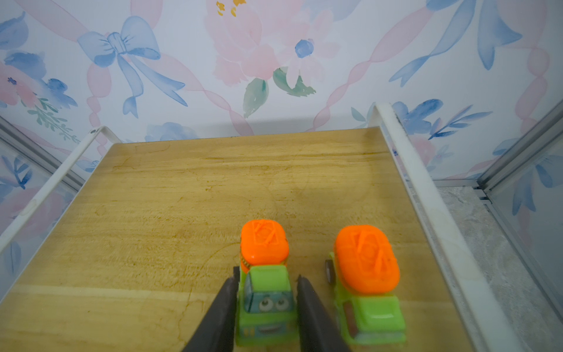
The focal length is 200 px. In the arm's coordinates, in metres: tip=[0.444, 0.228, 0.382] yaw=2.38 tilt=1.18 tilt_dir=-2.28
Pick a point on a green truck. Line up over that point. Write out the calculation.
Green truck: at (265, 292)
Where the gripper would land: (264, 288)
Error right in the picture ≈ 0.003 m
Error up in the picture ≈ -0.004 m
Picture right, in the arm's axes = (cos(yaw), sin(yaw)) = (cos(2.38), sin(2.38)) = (-0.724, 0.690)
Picture up, in the arm's axes = (-sin(yaw), cos(yaw)) = (-0.690, -0.724)
Move = error right × picture right + error up × picture up = 0.003 × (-0.724, 0.690) + (-0.004) × (-0.690, -0.724) = (0.001, 0.005) m
Target = tip + move = (0.444, 0.228) + (0.001, 0.005) = (0.445, 0.233) m
Distance to move = √(0.001² + 0.005²) = 0.005 m
Already lined up (within 0.02 m)? 0.005 < 0.02, so yes
